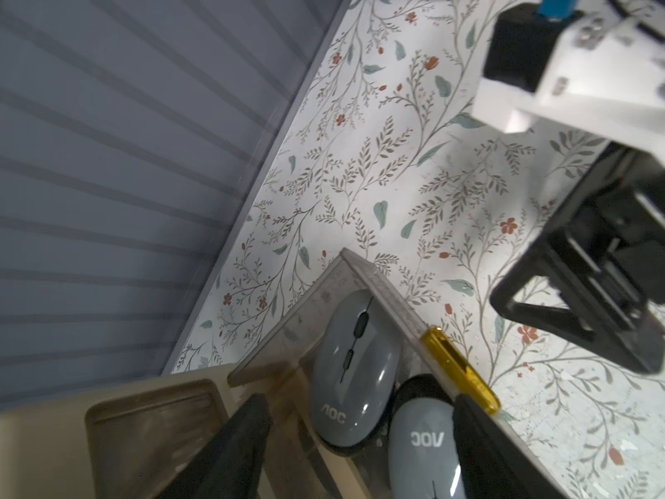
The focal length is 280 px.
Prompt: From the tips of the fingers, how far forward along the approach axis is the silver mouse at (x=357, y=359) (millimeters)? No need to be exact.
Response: 74 mm along the approach axis.

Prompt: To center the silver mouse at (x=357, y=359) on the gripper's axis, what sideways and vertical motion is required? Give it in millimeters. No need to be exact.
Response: Move the gripper 1 mm to the left and 59 mm down.

